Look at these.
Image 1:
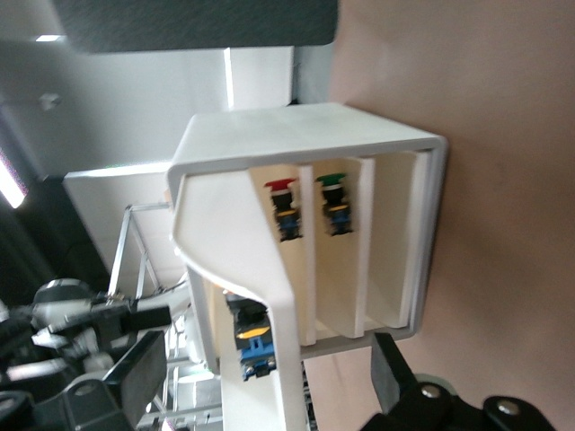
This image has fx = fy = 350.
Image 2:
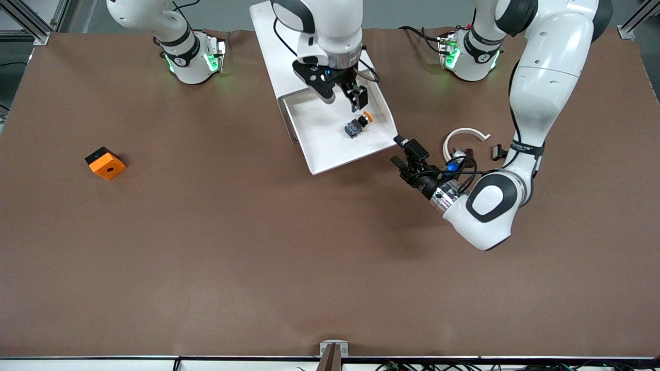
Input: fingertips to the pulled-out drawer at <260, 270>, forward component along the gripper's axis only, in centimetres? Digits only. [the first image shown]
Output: 4.2
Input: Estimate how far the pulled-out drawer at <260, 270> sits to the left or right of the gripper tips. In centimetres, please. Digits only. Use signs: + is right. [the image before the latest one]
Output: -0.7
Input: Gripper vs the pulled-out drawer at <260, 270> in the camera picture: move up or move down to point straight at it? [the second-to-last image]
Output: up
